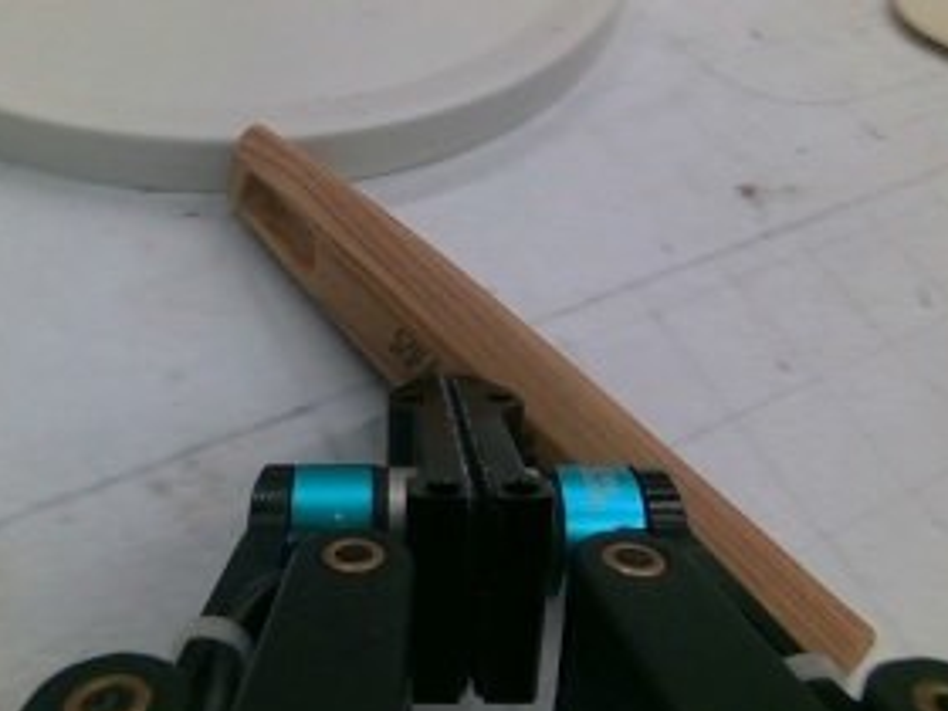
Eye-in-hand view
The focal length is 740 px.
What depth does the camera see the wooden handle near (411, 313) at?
11.7 cm

